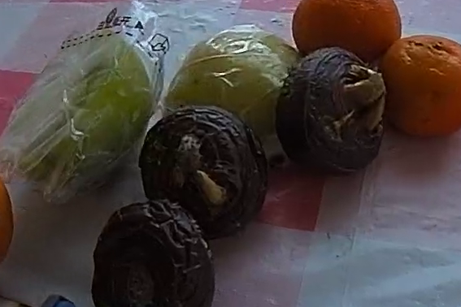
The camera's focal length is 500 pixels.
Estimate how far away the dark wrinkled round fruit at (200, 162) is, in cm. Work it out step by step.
Actual span ≈ 4.1 cm
Edge pixels: (150, 129), (262, 203)
Apparent span = sqrt((262 - 150)^2 + (203 - 129)^2) = 134 px
Distance from the camera = focal length * actual span / apparent span = 500 * 4.1 / 134 = 15.3 cm
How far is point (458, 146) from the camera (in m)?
0.177
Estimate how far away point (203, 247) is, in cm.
13.1
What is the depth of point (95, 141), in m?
0.138
